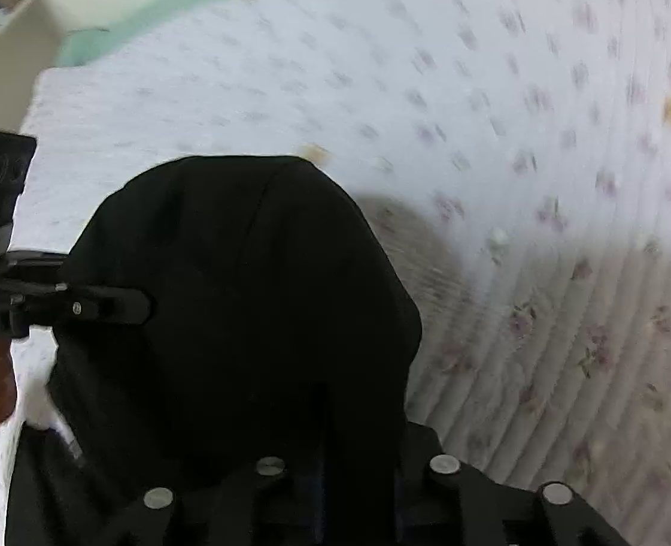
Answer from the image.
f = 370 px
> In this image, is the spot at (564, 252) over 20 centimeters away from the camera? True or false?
False
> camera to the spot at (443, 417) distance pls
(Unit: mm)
118 millimeters
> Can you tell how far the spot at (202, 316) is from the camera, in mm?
127 millimeters
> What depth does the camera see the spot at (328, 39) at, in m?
0.222 meters
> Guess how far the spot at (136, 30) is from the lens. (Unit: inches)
17.5 inches
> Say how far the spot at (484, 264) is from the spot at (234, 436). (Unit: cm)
11.2 centimeters
